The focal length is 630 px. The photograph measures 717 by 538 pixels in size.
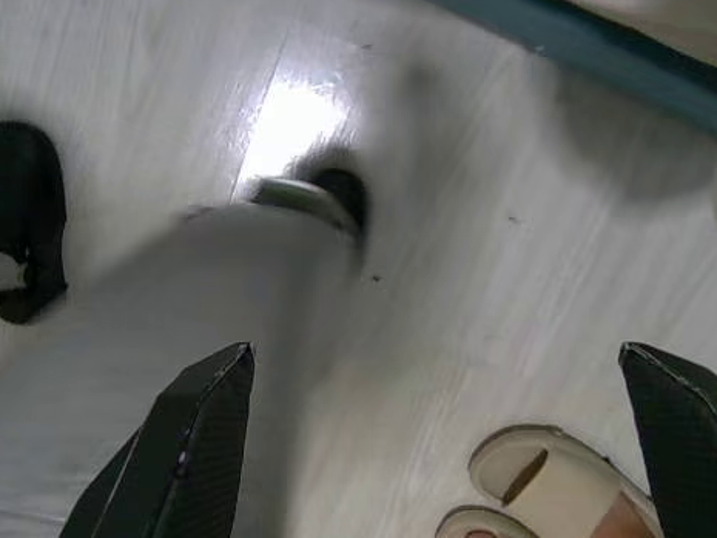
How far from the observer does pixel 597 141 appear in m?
0.584

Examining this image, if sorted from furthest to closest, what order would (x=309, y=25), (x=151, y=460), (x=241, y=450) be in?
1. (x=309, y=25)
2. (x=241, y=450)
3. (x=151, y=460)

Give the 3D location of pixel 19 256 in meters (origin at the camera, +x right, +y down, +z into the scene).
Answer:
(-0.312, -0.011, 0.596)

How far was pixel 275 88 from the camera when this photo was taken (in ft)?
1.927

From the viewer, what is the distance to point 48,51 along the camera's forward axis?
588mm

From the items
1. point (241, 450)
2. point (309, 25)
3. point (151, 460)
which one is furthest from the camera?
point (309, 25)

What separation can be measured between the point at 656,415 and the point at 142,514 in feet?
0.255

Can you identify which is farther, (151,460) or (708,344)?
(708,344)

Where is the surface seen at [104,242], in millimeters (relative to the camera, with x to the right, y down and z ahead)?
(-248, -25, 629)

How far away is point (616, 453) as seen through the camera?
0.650 m

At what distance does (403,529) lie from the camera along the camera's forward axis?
69.1 cm

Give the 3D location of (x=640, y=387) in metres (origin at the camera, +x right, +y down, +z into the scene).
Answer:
(0.049, 0.021, 0.106)

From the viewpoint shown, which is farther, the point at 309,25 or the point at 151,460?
the point at 309,25

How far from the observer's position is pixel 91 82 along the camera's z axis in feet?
1.958

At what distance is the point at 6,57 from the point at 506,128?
1.506 ft

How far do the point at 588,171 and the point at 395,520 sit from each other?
422 millimetres

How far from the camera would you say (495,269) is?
61.7 cm

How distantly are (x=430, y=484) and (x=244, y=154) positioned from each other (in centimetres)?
39.6

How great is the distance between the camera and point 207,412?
0.089m

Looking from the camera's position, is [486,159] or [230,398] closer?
[230,398]

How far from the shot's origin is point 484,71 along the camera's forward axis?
22.57 inches

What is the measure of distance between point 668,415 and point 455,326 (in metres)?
0.541

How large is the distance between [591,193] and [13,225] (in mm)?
538
